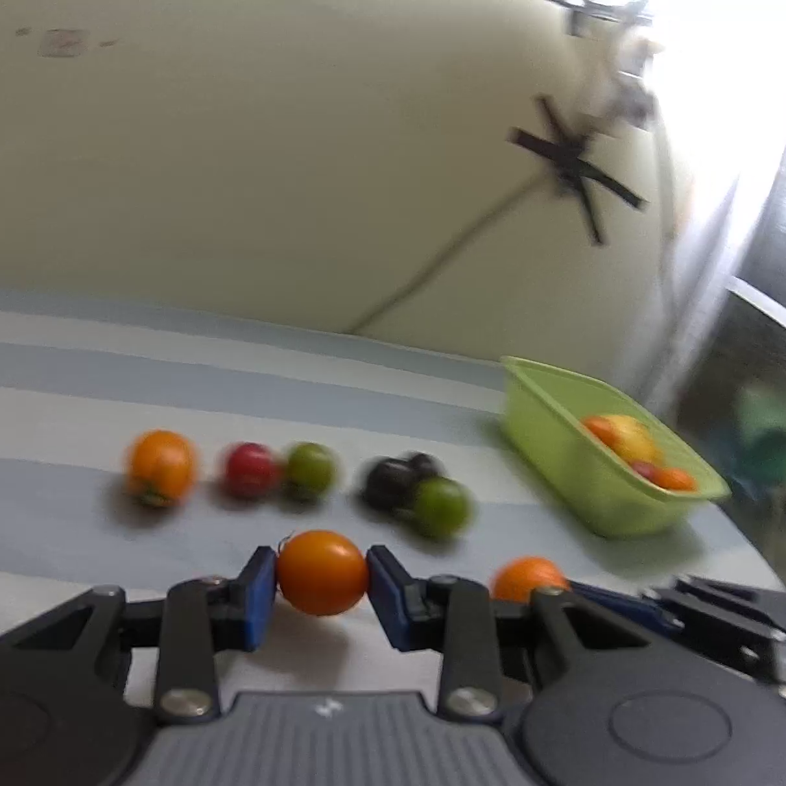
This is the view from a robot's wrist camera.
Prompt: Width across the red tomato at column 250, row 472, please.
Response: 2.4 cm.

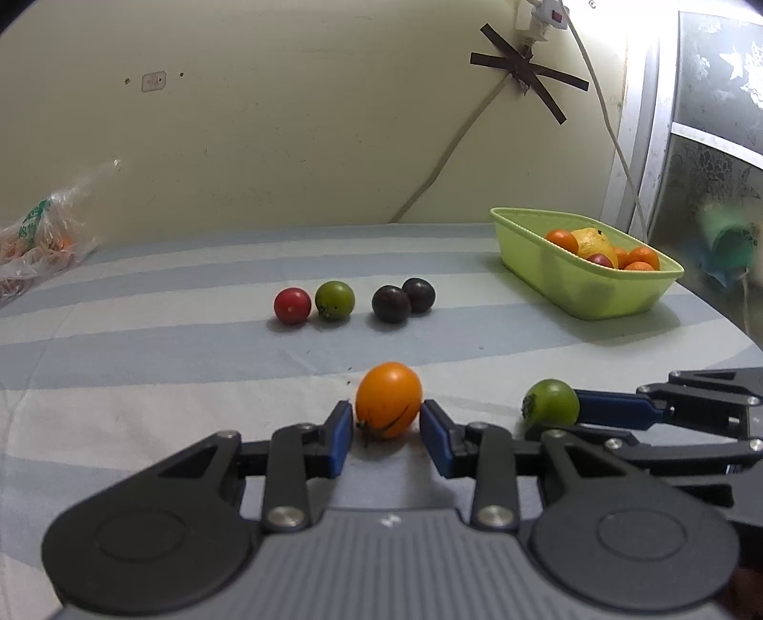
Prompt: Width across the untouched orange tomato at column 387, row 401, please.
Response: 2.8 cm.

